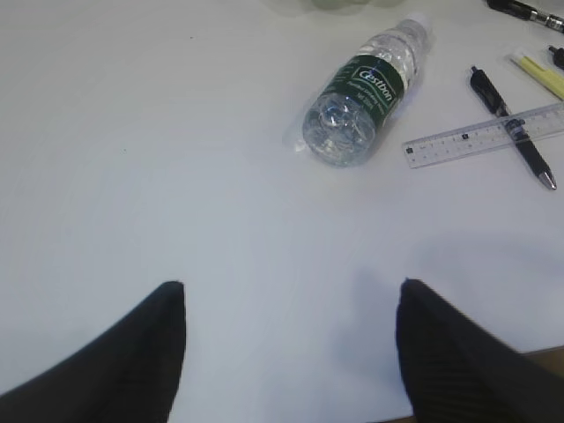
Q: To check whether a tray fits between them, you run a ruler from the black pen @ 480,83 toward the bottle @ 344,122. Which way in the picture does it point, right or left?
(A) right
(B) left
A: B
Q: To move the view from the black pen @ 480,83 over to the bottle @ 344,122, should the camera pan right or left?
(A) right
(B) left
A: B
